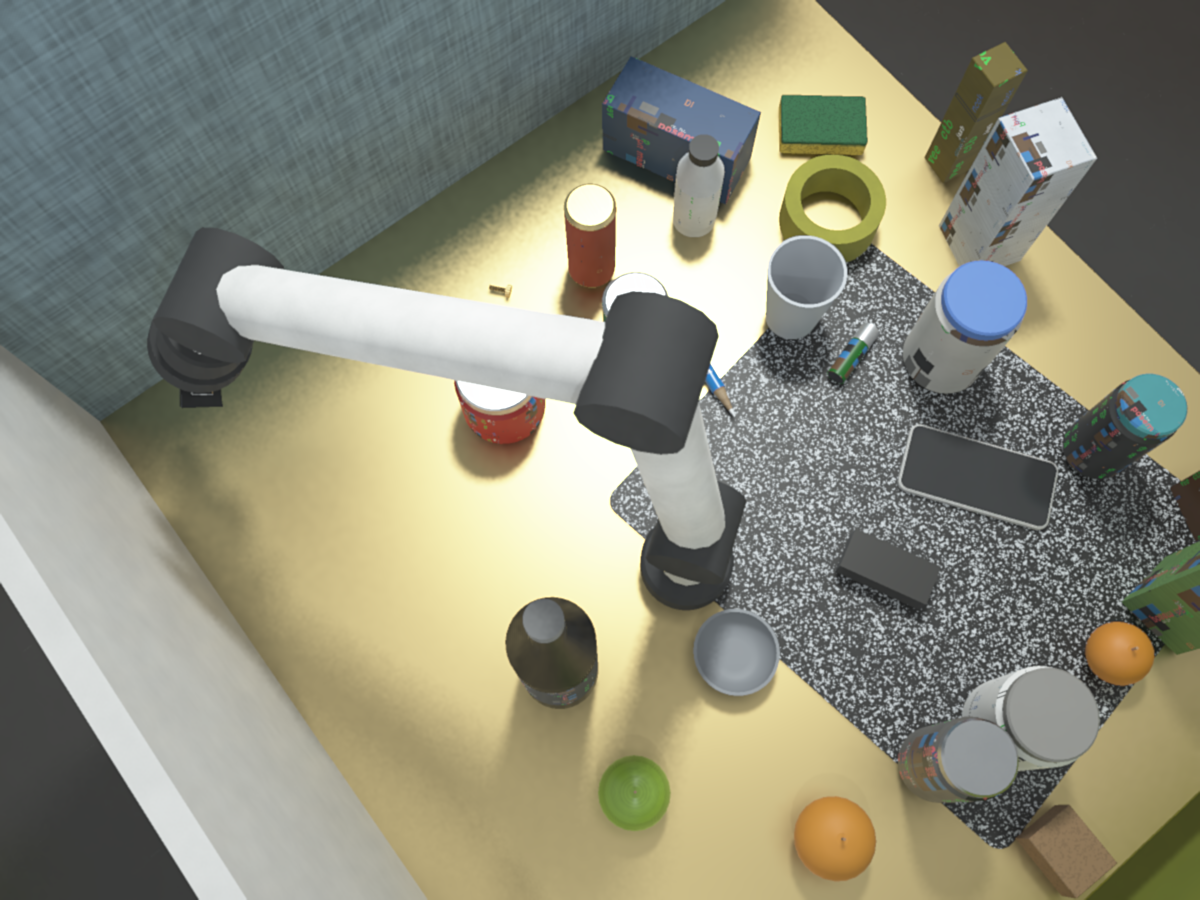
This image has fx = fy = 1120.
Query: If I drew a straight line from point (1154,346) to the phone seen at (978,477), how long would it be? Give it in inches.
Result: approx. 10.1 inches
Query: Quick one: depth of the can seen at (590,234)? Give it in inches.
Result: approx. 43.8 inches
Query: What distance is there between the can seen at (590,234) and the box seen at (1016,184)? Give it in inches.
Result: approx. 16.2 inches
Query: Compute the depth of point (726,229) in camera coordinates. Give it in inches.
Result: approx. 49.2 inches
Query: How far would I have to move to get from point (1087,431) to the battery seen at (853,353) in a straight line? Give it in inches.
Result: approx. 9.5 inches
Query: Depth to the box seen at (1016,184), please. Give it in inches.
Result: approx. 41.9 inches
